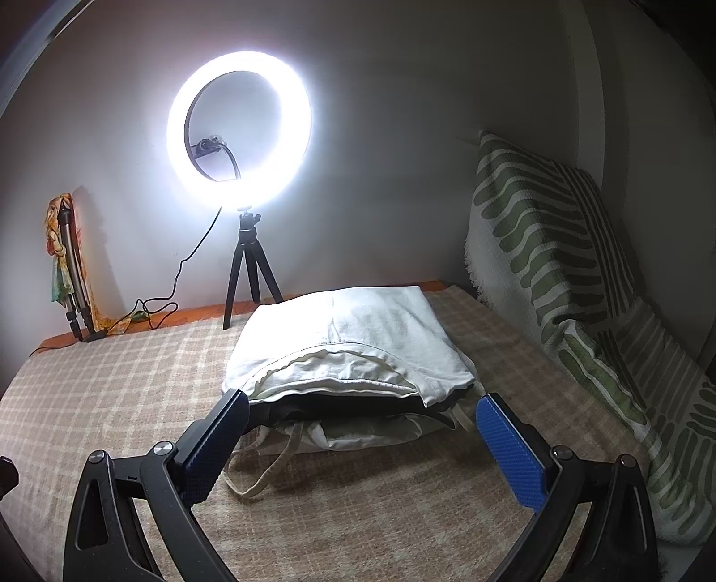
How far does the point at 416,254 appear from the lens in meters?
0.69

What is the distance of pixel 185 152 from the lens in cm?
34.0

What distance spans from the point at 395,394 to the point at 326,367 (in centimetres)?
7.3

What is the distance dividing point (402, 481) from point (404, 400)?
0.09 m

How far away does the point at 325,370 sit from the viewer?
10.52 inches

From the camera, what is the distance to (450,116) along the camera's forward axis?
0.55 meters

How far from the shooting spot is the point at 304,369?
0.869 ft

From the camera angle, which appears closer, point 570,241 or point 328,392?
point 328,392

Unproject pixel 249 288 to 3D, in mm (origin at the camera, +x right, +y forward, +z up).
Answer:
(-237, 560, 41)

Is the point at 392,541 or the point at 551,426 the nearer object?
the point at 392,541

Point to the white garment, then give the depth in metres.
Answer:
[358, 340], 0.297 metres

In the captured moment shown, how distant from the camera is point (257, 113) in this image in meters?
0.40

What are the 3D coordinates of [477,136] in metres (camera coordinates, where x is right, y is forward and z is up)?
(0.324, 0.593, 0.465)

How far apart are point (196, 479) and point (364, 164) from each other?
614 millimetres

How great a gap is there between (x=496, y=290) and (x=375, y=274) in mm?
298

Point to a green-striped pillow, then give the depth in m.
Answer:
[560, 251], 0.475 m

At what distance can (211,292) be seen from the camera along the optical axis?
55.8 cm

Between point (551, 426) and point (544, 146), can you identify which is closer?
point (551, 426)

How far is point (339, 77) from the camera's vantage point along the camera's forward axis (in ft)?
1.40
